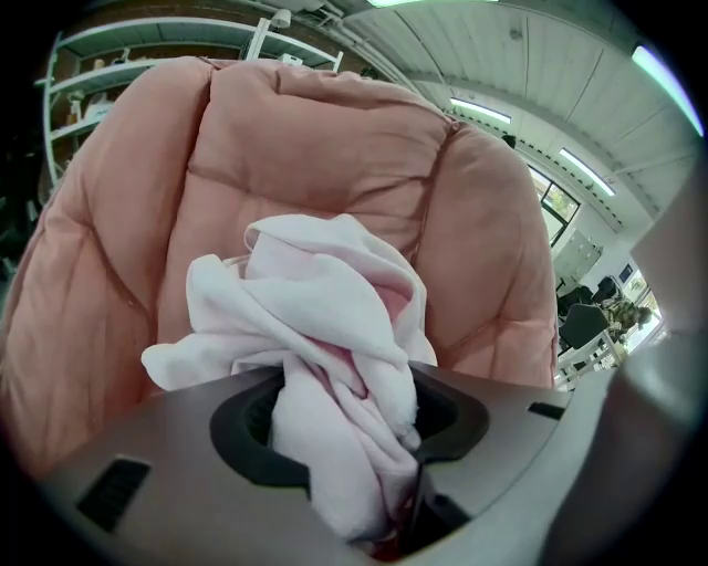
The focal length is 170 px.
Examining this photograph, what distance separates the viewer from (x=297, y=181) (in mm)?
186

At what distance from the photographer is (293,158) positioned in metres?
0.171

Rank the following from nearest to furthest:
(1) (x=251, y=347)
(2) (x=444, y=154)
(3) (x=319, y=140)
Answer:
(1) (x=251, y=347) < (3) (x=319, y=140) < (2) (x=444, y=154)

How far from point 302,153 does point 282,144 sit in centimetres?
2.8

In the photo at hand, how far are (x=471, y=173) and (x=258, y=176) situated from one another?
278 mm

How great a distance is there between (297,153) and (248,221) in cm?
10.7

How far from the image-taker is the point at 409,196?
0.205 meters

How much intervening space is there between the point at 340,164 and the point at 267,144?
0.309 ft

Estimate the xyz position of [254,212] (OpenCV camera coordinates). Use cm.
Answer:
(-12.3, -8.9, 19.5)

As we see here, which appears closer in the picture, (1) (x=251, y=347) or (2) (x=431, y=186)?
(1) (x=251, y=347)

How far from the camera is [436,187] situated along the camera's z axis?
207 mm

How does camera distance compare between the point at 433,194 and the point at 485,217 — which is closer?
the point at 485,217

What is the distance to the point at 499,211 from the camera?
0.155 meters

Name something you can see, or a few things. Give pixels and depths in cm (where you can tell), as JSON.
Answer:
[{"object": "cloth", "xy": [320, 322]}, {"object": "armchair", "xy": [320, 144], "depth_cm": 16.6}]

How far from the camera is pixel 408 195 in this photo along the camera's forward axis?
0.672 ft

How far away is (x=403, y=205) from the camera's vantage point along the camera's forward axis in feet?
0.681

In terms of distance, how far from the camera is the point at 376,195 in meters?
0.207

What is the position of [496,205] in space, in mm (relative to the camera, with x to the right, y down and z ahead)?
(179, -92, 156)
